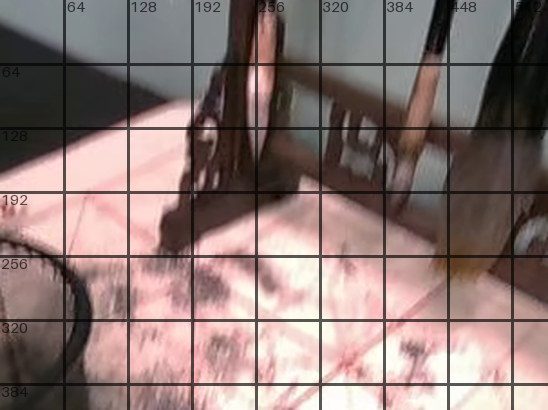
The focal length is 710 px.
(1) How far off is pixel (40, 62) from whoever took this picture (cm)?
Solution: About 63 cm.
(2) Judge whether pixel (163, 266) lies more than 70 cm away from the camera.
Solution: No.
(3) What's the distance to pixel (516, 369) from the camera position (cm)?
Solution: About 38 cm.
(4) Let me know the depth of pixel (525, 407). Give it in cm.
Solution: About 36 cm.
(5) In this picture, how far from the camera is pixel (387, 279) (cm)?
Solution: About 43 cm.
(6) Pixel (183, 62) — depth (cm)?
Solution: About 55 cm.
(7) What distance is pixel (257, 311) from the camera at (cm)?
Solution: About 40 cm.
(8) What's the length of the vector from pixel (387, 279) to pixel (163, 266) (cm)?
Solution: About 14 cm.
